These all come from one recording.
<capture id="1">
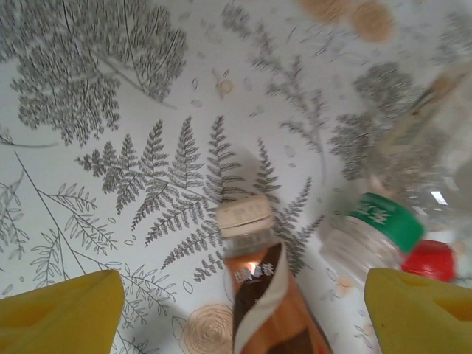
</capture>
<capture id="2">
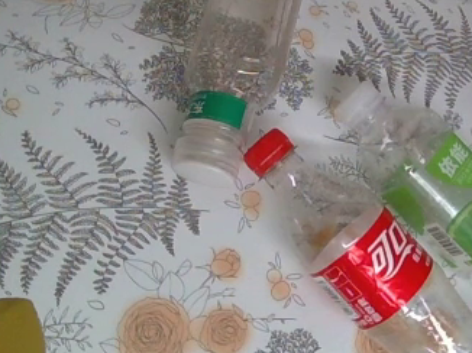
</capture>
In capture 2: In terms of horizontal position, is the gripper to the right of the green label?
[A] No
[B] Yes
[B] Yes
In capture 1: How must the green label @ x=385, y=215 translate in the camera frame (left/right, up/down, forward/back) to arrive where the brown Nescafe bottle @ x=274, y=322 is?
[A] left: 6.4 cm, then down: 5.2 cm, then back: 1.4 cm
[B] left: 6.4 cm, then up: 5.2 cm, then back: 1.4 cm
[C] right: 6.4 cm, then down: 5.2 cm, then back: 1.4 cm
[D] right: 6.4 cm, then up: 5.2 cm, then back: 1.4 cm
[A] left: 6.4 cm, then down: 5.2 cm, then back: 1.4 cm
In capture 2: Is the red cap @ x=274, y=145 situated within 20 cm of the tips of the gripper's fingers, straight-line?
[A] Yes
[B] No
[B] No
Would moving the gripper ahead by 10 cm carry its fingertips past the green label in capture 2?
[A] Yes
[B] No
[B] No
